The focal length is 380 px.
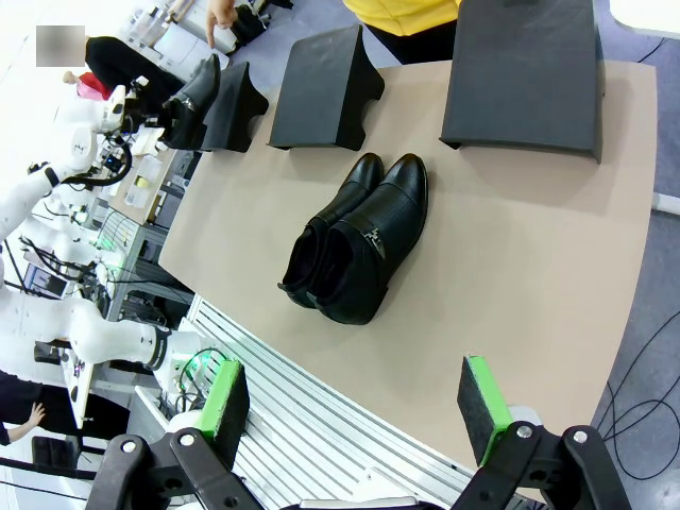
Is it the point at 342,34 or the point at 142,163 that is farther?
the point at 142,163

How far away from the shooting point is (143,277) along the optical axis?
2.193m

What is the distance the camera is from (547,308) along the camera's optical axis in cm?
40.3

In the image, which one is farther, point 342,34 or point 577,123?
point 342,34

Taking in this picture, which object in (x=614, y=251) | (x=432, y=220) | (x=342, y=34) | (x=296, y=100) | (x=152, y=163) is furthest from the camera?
(x=152, y=163)

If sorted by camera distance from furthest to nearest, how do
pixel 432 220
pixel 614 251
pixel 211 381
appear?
1. pixel 211 381
2. pixel 432 220
3. pixel 614 251

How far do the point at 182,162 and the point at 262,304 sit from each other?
1.852 m

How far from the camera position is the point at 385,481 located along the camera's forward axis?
584mm

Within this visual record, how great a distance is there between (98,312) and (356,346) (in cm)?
72.5

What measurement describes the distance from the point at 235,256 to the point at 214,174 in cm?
35.1

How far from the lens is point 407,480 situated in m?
0.570

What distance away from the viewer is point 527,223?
0.449m

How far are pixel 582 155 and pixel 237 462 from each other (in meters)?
0.952

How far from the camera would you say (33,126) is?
3.190 m

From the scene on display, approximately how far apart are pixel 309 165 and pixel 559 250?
52.0 cm

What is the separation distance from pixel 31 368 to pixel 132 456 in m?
4.157

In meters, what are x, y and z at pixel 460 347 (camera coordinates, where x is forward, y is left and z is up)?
(0.458, -0.149, -0.107)

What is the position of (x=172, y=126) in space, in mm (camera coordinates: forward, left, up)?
(888, 436, 349)

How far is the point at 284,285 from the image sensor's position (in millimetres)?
560

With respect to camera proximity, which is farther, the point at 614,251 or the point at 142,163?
the point at 142,163

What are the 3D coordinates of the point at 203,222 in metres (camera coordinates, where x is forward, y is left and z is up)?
(1.010, 0.380, 0.109)

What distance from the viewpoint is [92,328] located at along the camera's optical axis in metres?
0.808

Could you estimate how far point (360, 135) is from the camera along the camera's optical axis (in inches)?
27.08
